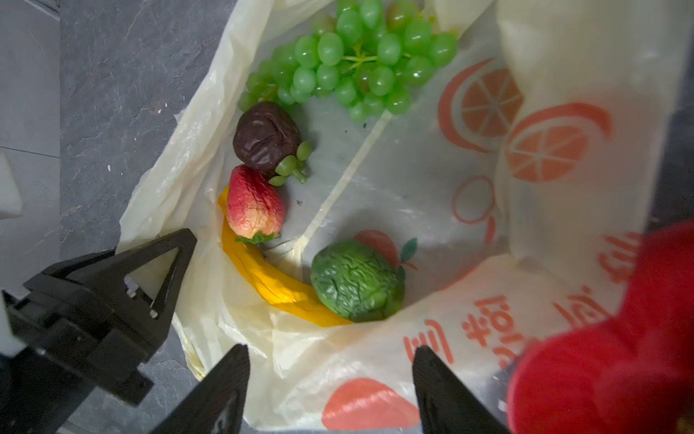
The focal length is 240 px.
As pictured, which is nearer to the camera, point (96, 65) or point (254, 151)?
point (254, 151)

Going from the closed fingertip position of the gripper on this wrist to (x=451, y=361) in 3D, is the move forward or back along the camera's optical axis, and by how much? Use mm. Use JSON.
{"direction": "forward", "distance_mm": 31}

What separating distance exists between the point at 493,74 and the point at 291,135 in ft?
0.54

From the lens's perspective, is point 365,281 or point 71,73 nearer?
point 365,281

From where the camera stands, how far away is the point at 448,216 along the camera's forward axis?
0.19 meters

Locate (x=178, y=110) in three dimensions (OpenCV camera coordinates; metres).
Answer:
(-0.194, -0.127, 0.308)

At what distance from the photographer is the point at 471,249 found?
0.606ft

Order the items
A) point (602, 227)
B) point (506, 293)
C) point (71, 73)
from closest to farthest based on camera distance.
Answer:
point (602, 227) → point (506, 293) → point (71, 73)

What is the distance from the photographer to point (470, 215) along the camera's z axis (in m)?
0.18

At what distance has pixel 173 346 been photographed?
0.30m

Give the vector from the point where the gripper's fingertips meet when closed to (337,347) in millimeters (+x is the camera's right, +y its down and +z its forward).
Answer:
(5, 27, 59)

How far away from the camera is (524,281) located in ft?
0.46

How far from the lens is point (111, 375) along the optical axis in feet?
0.42

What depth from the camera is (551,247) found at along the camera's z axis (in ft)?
0.43

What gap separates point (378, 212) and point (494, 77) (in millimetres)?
129

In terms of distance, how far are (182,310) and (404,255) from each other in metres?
0.18

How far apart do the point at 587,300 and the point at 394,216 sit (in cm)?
12.0

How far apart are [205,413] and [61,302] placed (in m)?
0.12

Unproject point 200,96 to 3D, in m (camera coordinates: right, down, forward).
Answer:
(-0.076, -0.066, 0.141)

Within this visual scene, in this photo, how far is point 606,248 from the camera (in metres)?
0.11

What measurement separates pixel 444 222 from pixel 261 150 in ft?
0.52

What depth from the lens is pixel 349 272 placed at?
0.17 m

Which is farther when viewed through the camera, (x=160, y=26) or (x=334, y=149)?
(x=160, y=26)

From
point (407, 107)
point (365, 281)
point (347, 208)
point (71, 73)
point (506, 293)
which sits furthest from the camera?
point (71, 73)

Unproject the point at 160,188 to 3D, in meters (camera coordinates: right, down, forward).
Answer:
(-0.111, -0.017, 0.158)

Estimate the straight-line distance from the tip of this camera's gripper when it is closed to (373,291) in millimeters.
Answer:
77

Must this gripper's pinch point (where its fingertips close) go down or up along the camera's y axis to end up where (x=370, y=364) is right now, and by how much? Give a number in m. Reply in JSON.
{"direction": "down", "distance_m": 0.029}
